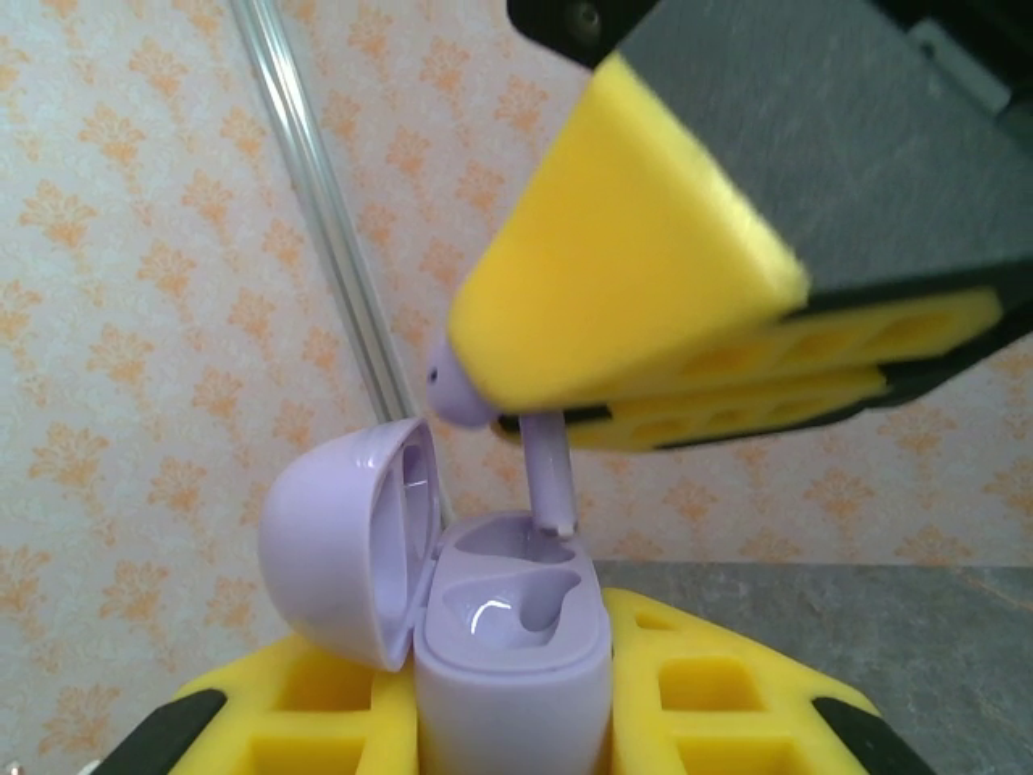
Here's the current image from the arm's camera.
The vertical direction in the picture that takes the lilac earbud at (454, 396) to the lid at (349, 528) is down.
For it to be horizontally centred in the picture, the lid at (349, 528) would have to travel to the right.
